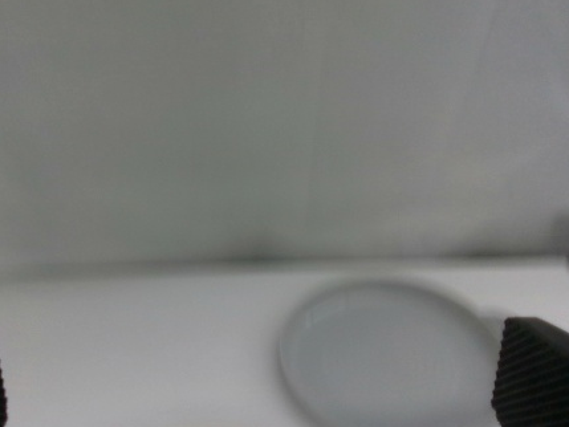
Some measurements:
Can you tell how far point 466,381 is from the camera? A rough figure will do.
52 centimetres

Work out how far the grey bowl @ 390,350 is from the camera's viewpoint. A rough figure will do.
55 centimetres

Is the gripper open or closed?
Open

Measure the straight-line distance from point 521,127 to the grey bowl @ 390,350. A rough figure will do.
26 centimetres

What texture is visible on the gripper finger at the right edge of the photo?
Parallel ridges

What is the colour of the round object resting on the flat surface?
The round object is grey.

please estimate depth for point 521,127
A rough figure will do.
63 centimetres

